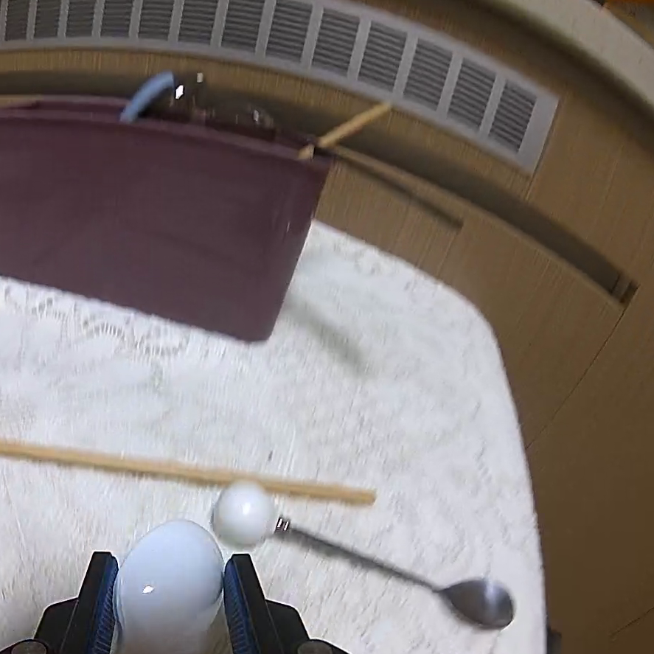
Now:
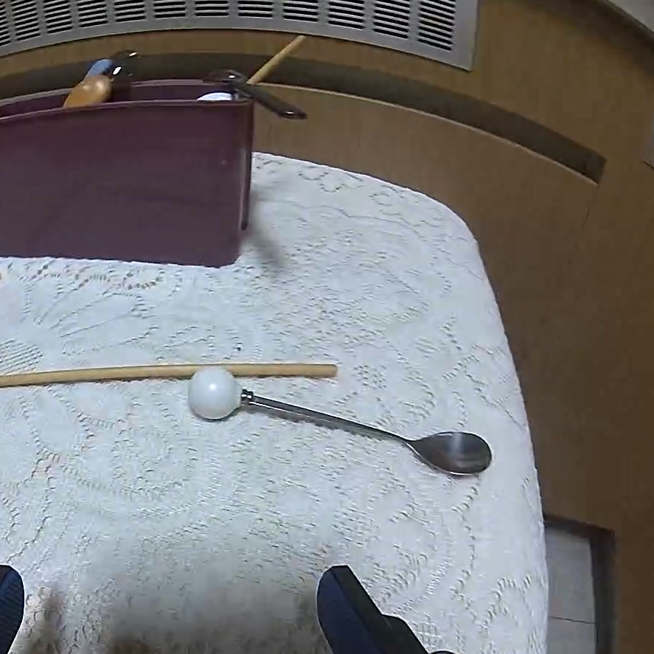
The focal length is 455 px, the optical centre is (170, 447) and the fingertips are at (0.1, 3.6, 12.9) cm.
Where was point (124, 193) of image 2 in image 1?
[160, 237]
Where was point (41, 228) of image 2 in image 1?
[52, 251]
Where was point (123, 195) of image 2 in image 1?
[158, 239]
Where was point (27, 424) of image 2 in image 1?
[10, 511]
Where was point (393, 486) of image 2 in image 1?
[420, 641]
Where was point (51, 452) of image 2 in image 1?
[38, 557]
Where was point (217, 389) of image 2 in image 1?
[251, 513]
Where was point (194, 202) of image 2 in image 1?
[240, 264]
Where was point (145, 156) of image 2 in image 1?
[195, 200]
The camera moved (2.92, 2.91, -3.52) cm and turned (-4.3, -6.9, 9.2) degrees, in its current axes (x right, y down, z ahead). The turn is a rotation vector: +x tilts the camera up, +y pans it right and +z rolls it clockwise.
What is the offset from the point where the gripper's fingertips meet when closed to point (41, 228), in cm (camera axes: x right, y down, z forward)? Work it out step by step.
Same point in image 1: (52, 251)
Lens distortion: too large to triangulate
Depth by eye ≈ 26.4 cm
Right of the camera ≈ -8.4 cm
Down from the camera ≈ -14.3 cm
Offset = (right, down, depth) - fingertips = (-8.4, -14.3, 26.4) - (0.1, 3.6, 12.9) = (-8.5, -17.9, 13.5) cm
If I closed now, would that point be between the fingertips? no
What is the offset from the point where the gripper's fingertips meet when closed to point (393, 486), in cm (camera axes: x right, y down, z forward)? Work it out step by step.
Same point in image 1: (420, 641)
Lens distortion: too large to triangulate
Depth by eye ≈ 16.6 cm
Right of the camera ≈ 8.9 cm
Down from the camera ≈ 1.6 cm
Offset = (right, down, depth) - fingertips = (8.9, 1.6, 16.6) - (0.1, 3.6, 12.9) = (8.8, -2.0, 3.7) cm
If I closed now, would that point be between the fingertips? no
